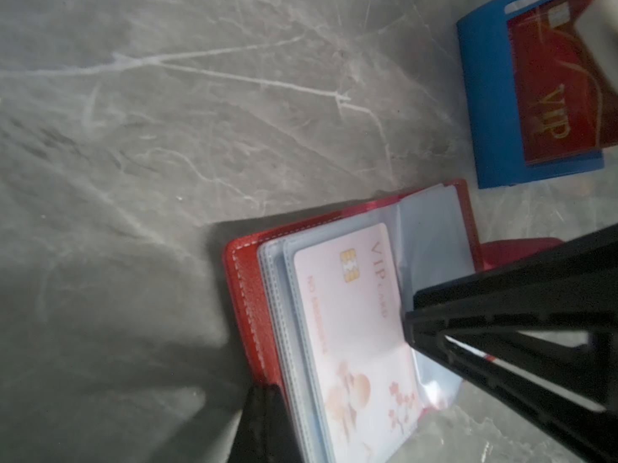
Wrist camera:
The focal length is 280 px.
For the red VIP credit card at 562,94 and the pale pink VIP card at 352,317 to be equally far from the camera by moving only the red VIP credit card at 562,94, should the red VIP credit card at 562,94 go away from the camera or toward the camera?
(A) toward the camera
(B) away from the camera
A
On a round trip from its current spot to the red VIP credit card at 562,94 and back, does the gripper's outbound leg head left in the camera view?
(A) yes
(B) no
B
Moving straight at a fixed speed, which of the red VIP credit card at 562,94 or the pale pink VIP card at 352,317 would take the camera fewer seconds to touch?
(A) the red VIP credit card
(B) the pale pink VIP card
B
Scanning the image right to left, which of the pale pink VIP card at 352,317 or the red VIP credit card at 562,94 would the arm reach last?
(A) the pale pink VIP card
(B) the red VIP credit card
A
